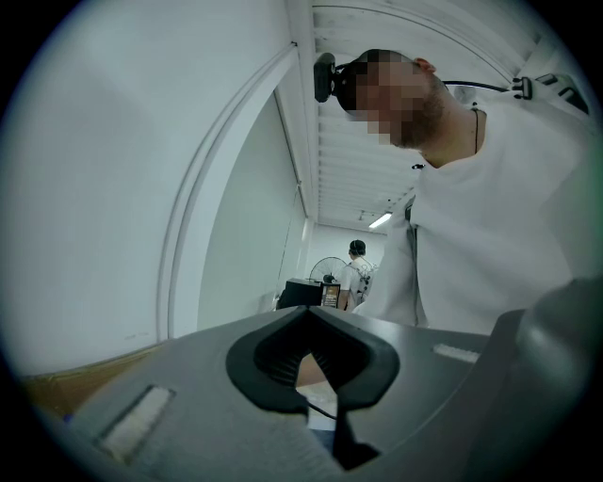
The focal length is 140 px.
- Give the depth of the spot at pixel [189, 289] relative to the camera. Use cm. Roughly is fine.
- Roughly 32 cm.
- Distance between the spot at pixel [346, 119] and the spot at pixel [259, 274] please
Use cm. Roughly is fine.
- About 204 cm.
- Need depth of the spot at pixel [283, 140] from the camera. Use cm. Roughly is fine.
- Its depth is about 141 cm.
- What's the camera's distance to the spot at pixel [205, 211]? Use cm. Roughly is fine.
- It's about 35 cm away.
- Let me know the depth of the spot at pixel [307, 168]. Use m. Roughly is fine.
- That's 2.14 m.
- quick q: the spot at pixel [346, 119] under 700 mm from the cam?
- No
